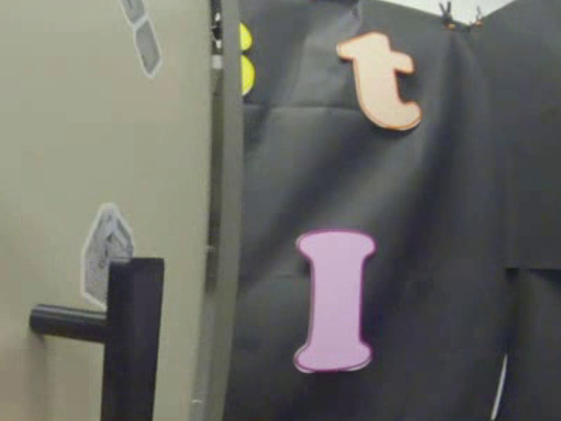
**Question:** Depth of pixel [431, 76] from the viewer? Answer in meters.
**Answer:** I'd estimate 1.078 m.

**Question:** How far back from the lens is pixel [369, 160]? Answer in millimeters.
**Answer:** 990 mm from the camera.

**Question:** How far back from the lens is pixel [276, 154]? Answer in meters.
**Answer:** Pixel [276, 154] sits about 0.957 m away.

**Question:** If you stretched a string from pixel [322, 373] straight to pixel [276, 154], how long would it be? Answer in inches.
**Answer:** Just about 20.3 in.

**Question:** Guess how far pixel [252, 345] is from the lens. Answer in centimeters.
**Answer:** Estimated at 86.0 cm.

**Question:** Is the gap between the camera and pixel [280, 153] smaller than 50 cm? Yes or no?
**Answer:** no

